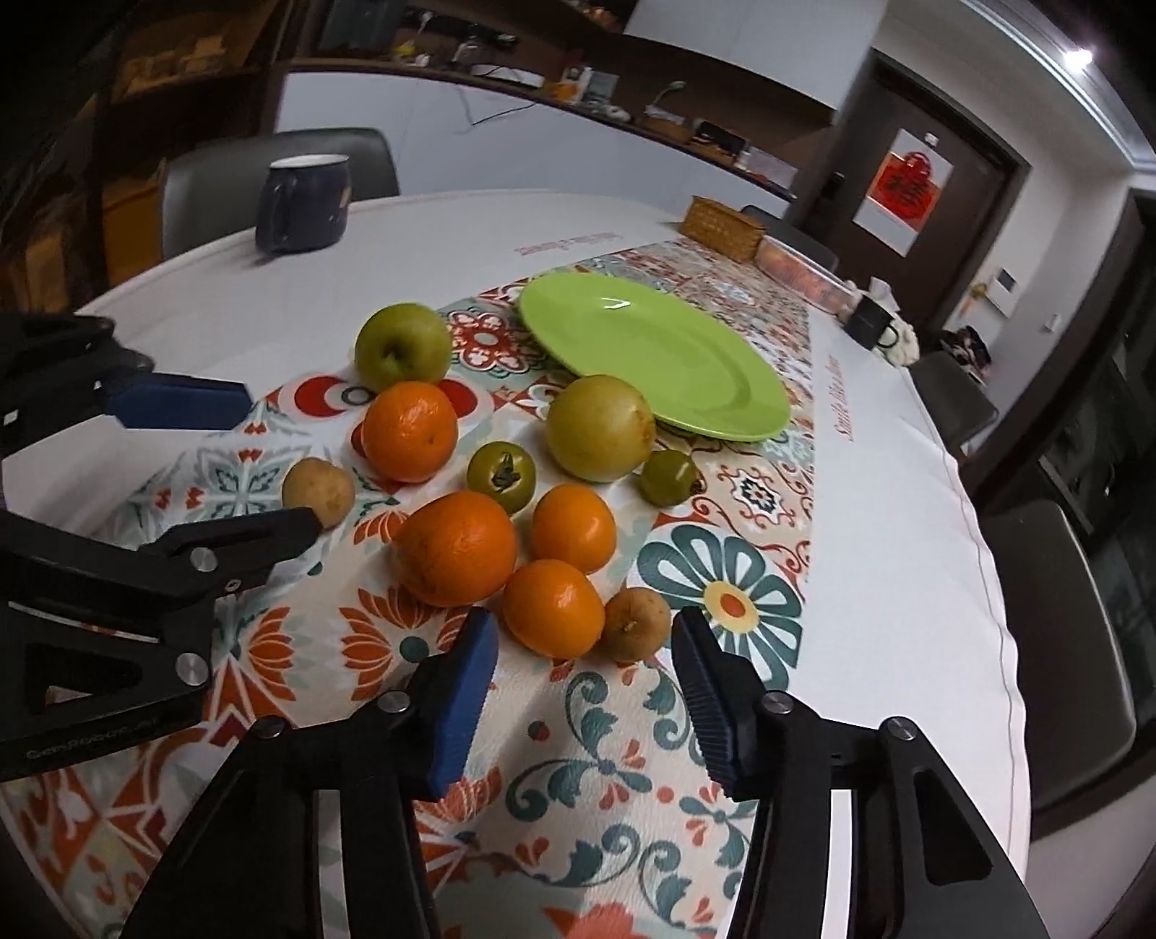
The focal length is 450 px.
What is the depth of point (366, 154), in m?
0.430
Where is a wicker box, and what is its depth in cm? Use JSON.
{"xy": [723, 228], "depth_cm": 77.5}
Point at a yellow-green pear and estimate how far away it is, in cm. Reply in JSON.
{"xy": [600, 427], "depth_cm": 18.4}
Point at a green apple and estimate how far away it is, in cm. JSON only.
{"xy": [402, 344], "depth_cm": 18.1}
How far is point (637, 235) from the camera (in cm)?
65.5
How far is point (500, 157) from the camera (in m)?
1.145
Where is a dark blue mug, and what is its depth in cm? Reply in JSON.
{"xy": [304, 203], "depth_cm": 25.8}
